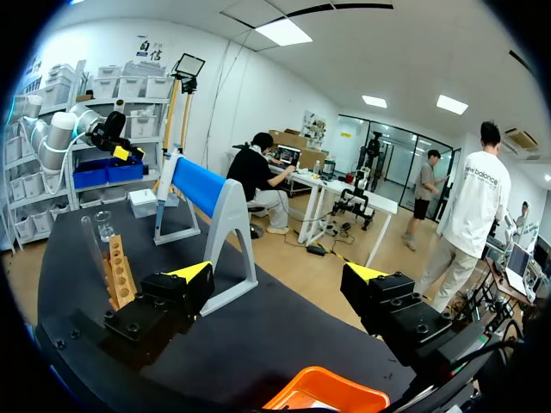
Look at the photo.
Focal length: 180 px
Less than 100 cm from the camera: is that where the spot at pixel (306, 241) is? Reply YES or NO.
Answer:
NO
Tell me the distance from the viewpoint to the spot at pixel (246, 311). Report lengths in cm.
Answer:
33.2 cm from the camera.
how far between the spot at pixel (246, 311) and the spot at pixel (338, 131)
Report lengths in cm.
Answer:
Roughly 620.2 cm.
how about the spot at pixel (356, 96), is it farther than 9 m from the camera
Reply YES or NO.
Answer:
NO
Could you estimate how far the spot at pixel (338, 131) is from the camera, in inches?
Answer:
Roughly 219.5 in from the viewpoint.
